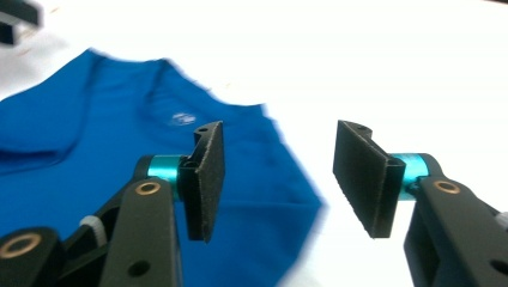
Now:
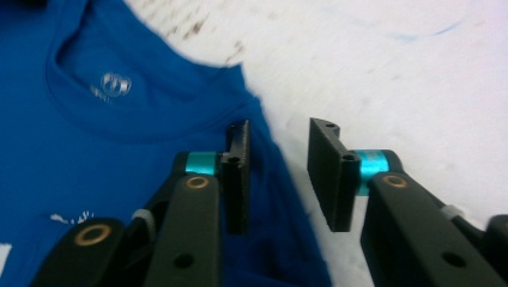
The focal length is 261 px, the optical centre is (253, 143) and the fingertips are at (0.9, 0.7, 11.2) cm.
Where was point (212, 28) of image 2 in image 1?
[238, 84]
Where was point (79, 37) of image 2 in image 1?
[155, 93]
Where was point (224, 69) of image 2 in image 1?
[250, 107]
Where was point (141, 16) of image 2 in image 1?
[190, 79]
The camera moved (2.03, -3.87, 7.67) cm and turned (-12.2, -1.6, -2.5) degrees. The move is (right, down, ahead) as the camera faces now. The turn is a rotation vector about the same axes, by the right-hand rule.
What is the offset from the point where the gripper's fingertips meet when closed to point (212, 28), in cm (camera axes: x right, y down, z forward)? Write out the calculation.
Same point in image 1: (238, 84)
Lens distortion: small
Corrected for the turn = (238, 84) rotated by (12.2, 1.6, 2.5) degrees = (249, 21)
Parallax in x = 249 - 212 = 37 px
Pixels from centre = 249 - 253 = -4 px
Depth = (focal length · move right - pixels from centre · move ahead) / parallax = (261 · 2.03 - (-4) · 7.67) / 37 = (529.83 - (-30.68)) / 37 = 560.51 / 37 = 15.1 cm
Right of the camera = (x - centre x) · depth / focal length = (212 - 253) · 15.1 / 261 = -2.4 cm
Down from the camera = (y - centre y) · depth / focal length = (28 - 143) · 15.1 / 261 = -6.7 cm
From the fingertips = (right, down, depth) - fingertips = (-2.4, -6.7, 15.1) - (0.9, 0.7, 11.2) = (-3.3, -7.4, 3.9) cm
Between the fingers? no
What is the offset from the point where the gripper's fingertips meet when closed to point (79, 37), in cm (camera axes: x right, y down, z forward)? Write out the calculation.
Same point in image 1: (155, 93)
Lens distortion: small
Corrected for the turn = (155, 93) rotated by (12.2, 1.6, 2.5) degrees = (161, 28)
Parallax in x = 161 - 79 = 82 px
Pixels from centre = 161 - 253 = -92 px
Depth = (focal length · move right - pixels from centre · move ahead) / parallax = (261 · 2.03 - (-92) · 7.67) / 82 = (529.83 - (-705.64)) / 82 = 1235.47 / 82 = 15.1 cm
Right of the camera = (x - centre x) · depth / focal length = (79 - 253) · 15.1 / 261 = -10.1 cm
Down from the camera = (y - centre y) · depth / focal length = (37 - 143) · 15.1 / 261 = -6.1 cm
From the fingertips = (right, down, depth) - fingertips = (-10.1, -6.1, 15.1) - (0.9, 0.7, 11.2) = (-11.0, -6.8, 3.9) cm
Between the fingers? no
